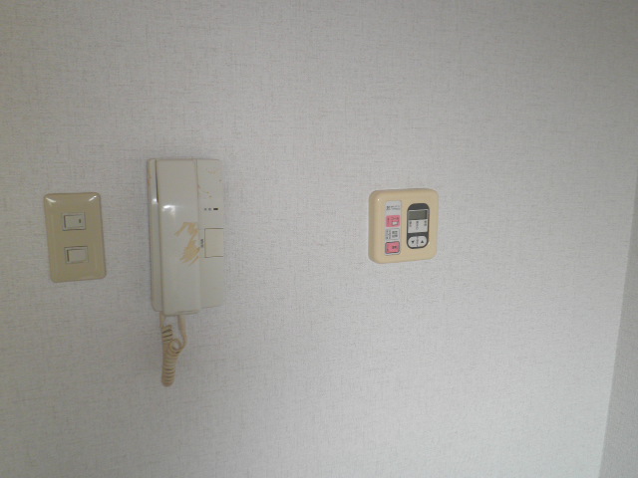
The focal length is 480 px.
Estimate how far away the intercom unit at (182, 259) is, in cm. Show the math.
Edges: (162, 159), (169, 386)
Physical size ≈ 32.5 cm
Size in the image = √((169 - 162)² + (386 - 159)²) = 227 px
Distance = focal length · physical size / size in the image = 480 · 32.5 / 227 = 68.7 cm
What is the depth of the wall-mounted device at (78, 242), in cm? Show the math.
Edges: (71, 193), (78, 281)
Physical size ≈ 12.0 cm
Size in the image = √((78 - 71)² + (281 - 193)²) = 88 px
Distance = focal length · physical size / size in the image = 480 · 12.0 / 88 = 65.5 cm
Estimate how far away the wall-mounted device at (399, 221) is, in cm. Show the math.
Edges: (403, 189), (403, 262)
Physical size ≈ 12.2 cm
Size in the image = 262 - 189 = 73 px
Distance = focal length · physical size / size in the image = 480 · 12.2 / 73 = 80.2 cm
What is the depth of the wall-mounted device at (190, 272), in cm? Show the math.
Edges: (162, 159), (169, 386)
Physical size ≈ 32.5 cm
Size in the image = √((169 - 162)² + (386 - 159)²) = 227 px
Distance = focal length · physical size / size in the image = 480 · 32.5 / 227 = 68.7 cm
